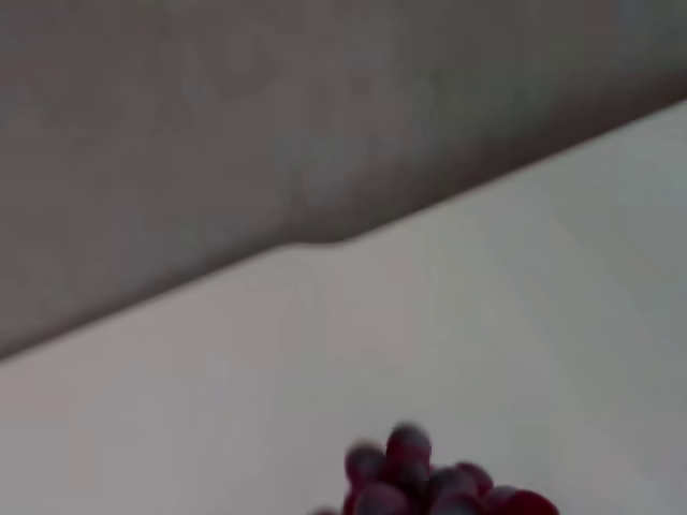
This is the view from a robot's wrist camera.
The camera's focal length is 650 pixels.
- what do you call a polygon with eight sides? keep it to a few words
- an octagon
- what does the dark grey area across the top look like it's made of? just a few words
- maybe concrete or fabric, too blurry to be sure
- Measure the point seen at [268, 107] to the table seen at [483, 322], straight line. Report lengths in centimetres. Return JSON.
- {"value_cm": 20.5}
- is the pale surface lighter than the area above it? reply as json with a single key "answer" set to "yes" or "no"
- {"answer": "yes"}
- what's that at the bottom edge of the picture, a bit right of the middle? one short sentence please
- it looks like a bunch of dark red grapes.
